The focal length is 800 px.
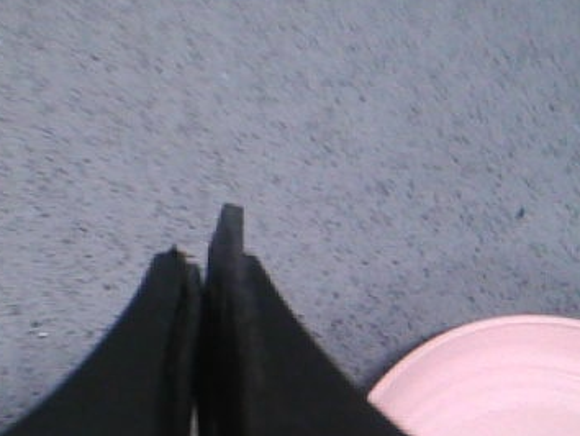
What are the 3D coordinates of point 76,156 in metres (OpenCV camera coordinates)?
(-0.097, -0.027, 0.358)

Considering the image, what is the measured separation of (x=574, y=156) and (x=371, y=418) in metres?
0.362

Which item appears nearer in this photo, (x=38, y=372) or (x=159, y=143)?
(x=38, y=372)

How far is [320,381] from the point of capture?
86mm

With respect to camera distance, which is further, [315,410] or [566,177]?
[566,177]

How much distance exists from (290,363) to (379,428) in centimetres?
1.5

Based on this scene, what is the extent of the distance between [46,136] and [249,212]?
3.92 inches

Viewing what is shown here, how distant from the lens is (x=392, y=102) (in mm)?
408

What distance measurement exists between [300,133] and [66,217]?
119 mm

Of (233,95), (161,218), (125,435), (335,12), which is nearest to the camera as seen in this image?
(125,435)

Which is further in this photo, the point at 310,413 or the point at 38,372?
the point at 38,372

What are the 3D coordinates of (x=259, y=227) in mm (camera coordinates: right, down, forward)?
(-14, 4, 360)

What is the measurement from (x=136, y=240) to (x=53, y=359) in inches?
2.39

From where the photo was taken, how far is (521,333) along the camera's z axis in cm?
33.5

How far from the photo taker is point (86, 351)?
32.0 centimetres

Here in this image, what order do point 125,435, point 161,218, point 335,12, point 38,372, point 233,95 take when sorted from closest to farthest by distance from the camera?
point 125,435 < point 38,372 < point 161,218 < point 233,95 < point 335,12

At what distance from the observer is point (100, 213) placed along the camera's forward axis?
1.141ft

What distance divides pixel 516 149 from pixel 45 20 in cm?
24.4

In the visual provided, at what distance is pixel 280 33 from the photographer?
415 mm

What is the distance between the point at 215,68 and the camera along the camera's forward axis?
0.396 m

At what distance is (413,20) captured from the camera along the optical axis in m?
0.438

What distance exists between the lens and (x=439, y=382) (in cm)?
32.7

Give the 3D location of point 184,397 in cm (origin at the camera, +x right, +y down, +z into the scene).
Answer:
(-1.2, 2.0, 9.5)
